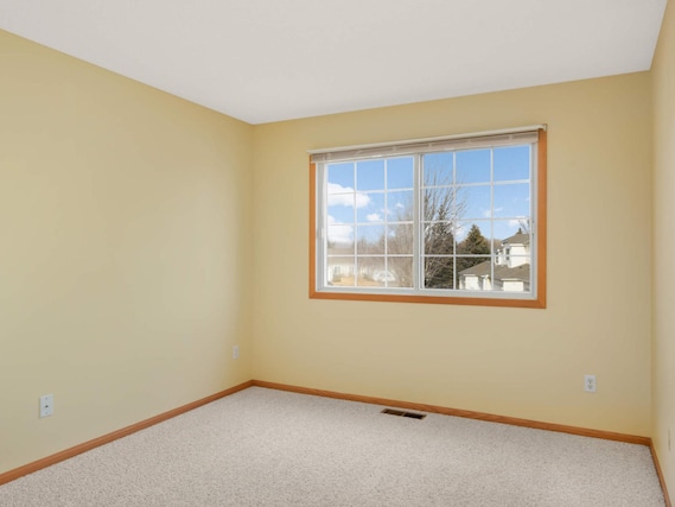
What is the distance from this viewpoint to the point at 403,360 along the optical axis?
398cm

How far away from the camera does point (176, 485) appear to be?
2622mm

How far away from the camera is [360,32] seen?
8.90 feet

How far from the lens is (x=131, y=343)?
3.43 m

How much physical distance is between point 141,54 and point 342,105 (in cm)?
160

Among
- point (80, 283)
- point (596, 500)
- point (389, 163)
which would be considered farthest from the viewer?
point (389, 163)

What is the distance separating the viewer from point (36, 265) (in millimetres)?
2824

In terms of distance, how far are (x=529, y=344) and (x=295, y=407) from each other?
1830mm

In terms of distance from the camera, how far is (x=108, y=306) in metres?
3.27

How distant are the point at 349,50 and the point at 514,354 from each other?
7.74 ft

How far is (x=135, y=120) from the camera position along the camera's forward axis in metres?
3.46

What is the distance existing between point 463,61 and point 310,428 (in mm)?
2629

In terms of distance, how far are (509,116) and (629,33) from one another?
39.1 inches

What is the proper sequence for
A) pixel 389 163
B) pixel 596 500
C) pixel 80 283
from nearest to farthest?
pixel 596 500 → pixel 80 283 → pixel 389 163

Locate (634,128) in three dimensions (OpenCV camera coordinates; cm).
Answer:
(192, -81, 325)

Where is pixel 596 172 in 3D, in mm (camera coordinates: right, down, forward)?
(1732, -540, 3352)

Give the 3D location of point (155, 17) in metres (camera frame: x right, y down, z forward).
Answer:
(-0.93, -1.20, 2.54)

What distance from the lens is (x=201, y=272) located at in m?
4.05

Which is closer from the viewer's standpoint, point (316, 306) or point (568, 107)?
point (568, 107)

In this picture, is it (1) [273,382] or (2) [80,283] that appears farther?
(1) [273,382]

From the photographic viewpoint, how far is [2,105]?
2661 mm

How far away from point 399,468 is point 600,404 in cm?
150

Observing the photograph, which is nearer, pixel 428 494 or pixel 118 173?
pixel 428 494
